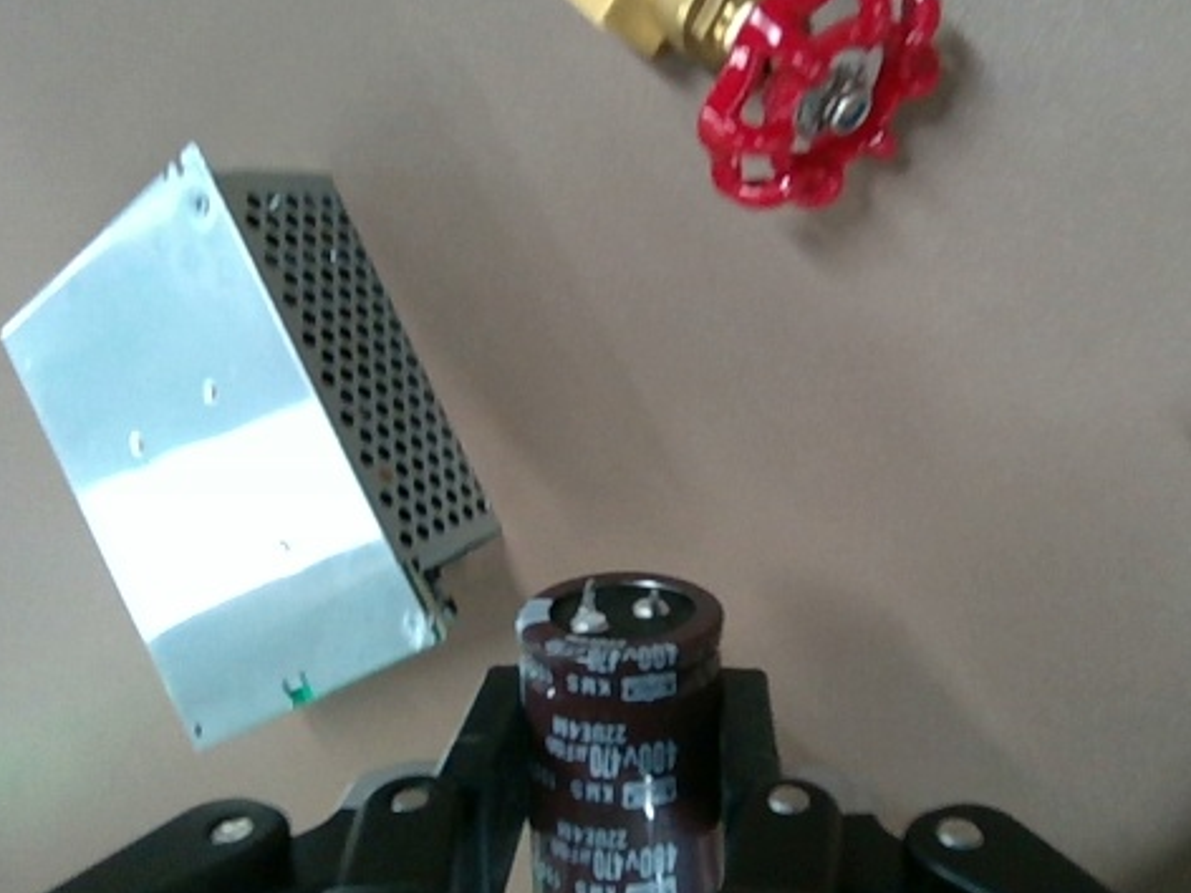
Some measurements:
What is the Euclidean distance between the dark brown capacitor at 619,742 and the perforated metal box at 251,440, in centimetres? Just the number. 14.3
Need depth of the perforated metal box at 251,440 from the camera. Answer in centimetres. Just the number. 23.5
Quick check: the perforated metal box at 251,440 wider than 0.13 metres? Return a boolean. false
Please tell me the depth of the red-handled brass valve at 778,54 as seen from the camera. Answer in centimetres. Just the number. 15.8
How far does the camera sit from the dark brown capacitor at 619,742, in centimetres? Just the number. 13.5
